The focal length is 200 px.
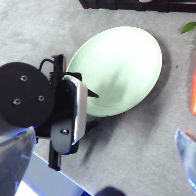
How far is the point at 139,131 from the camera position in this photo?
335mm

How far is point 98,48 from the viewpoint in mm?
455

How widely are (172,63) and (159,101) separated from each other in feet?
0.25

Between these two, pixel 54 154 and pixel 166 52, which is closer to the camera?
pixel 54 154

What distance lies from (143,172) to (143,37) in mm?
240

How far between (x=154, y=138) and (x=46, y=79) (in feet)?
0.64

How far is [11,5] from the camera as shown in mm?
730

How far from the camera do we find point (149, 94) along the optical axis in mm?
355

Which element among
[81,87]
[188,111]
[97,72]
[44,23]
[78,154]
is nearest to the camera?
[81,87]

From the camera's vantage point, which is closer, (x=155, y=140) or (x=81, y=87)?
(x=81, y=87)

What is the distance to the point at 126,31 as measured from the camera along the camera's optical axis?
41.1 centimetres

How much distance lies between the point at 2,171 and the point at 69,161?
283 mm

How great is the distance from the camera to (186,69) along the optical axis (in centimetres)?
34.5

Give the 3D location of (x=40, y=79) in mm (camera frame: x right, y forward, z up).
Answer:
(-56, 204, 18)

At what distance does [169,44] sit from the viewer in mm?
380

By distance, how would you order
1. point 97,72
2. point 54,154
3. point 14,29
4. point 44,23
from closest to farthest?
point 54,154, point 97,72, point 44,23, point 14,29

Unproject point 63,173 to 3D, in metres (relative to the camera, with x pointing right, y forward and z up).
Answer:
(-0.059, 0.364, -0.133)

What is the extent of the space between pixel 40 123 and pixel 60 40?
37.7 centimetres

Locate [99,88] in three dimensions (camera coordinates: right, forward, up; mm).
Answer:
(4, 407, 20)

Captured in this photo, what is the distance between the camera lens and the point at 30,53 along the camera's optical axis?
558 mm

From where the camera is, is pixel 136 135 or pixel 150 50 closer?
pixel 136 135

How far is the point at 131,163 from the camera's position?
1.049 ft

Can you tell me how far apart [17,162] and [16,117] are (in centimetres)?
7.8
